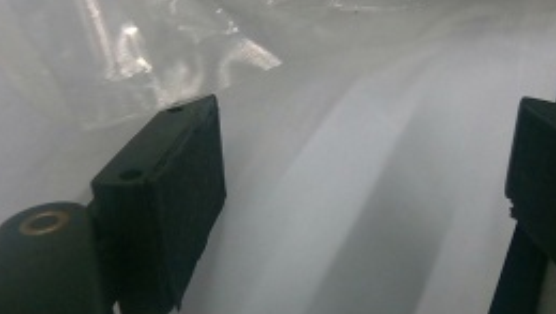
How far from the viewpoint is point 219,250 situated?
0.092m

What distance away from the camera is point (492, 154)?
12.4 centimetres

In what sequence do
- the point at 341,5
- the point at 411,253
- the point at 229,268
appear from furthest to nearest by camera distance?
1. the point at 341,5
2. the point at 411,253
3. the point at 229,268

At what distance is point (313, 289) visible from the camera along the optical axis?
0.103 meters

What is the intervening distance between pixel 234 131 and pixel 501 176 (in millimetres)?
73

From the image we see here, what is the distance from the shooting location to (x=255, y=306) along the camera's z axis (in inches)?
3.79

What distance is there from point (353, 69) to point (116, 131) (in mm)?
61

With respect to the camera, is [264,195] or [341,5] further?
[341,5]

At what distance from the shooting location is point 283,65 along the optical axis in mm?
120

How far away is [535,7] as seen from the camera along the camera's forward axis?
6.55 inches

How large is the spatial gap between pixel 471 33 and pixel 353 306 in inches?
4.00

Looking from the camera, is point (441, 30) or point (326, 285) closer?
point (326, 285)

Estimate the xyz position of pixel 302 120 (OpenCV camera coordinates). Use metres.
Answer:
(0.006, -0.008, 0.109)

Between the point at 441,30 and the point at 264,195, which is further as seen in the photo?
the point at 441,30

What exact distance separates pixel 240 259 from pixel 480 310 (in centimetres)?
6.3

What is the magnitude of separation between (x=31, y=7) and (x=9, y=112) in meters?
0.025

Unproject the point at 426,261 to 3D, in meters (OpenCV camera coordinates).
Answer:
(0.037, 0.026, 0.112)

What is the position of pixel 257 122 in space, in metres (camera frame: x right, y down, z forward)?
(-0.004, -0.008, 0.107)

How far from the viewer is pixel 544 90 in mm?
148

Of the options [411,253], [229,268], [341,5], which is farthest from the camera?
[341,5]

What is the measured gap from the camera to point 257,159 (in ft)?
0.336

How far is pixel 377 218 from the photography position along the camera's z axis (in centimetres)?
11.1
